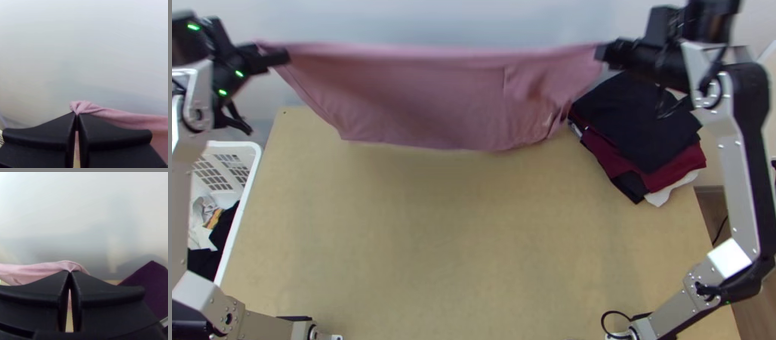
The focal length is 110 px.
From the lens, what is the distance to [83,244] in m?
0.481

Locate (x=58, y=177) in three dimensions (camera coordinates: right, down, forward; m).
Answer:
(-0.076, -0.254, 0.272)

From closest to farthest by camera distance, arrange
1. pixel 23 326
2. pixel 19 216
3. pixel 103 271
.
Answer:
pixel 23 326, pixel 19 216, pixel 103 271

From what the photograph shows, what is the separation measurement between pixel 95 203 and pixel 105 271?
38.6 cm

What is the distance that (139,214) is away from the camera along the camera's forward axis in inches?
12.95

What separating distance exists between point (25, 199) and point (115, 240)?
1.359ft

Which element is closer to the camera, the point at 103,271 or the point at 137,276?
the point at 137,276

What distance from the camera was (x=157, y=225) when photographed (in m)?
0.341

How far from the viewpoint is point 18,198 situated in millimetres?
337

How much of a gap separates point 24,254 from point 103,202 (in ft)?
1.927

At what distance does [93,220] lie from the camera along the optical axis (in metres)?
0.383

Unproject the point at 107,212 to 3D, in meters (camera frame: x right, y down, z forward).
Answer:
(0.087, -0.149, 0.350)

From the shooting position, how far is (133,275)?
0.365 metres

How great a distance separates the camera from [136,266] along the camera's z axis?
525 mm

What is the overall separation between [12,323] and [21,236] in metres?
0.593

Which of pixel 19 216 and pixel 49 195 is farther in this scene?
pixel 19 216

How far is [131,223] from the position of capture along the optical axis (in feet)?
1.193

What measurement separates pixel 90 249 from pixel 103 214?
185mm

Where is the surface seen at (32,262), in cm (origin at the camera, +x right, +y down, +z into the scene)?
(-35.5, 4.9, 68.4)

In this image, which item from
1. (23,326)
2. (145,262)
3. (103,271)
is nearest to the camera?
(23,326)

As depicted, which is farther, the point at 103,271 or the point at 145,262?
the point at 103,271

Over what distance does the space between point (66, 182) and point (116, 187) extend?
0.164 metres

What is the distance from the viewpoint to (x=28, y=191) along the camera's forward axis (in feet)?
1.027
